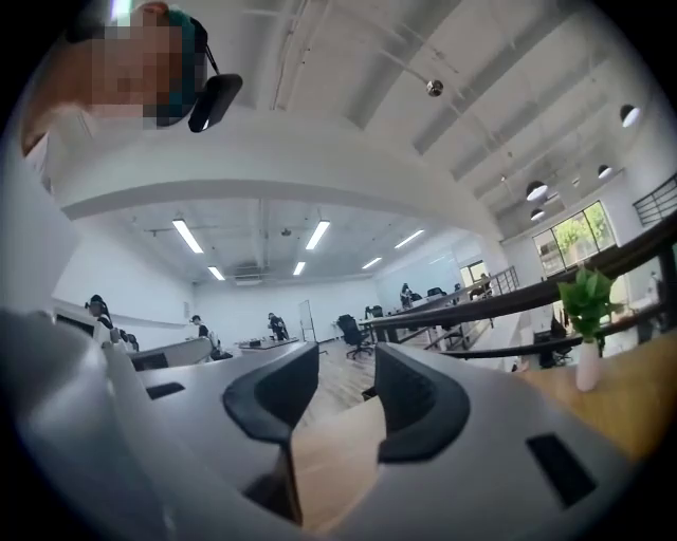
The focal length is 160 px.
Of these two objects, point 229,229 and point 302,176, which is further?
point 229,229

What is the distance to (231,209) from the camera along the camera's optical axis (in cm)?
274.3

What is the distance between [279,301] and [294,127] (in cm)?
515.8

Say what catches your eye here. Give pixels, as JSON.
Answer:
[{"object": "plant", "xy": [587, 300]}]

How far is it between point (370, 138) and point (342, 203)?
143.8 centimetres

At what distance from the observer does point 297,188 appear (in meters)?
1.22

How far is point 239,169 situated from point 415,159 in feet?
9.70

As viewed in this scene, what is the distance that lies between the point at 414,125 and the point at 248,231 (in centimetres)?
421.0

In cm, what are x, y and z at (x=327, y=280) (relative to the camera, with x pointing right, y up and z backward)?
(-58.9, -58.3, -608.5)

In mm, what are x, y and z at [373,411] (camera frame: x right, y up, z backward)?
(106, -497, -424)

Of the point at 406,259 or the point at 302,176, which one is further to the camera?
the point at 406,259

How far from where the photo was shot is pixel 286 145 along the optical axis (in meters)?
1.26

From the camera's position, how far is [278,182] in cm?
110.9

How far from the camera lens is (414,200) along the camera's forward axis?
1912 millimetres

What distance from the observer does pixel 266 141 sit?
1.17 m

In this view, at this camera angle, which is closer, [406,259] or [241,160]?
[241,160]

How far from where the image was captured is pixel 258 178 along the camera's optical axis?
3.401 feet

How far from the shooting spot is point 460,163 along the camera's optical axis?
303.8 centimetres
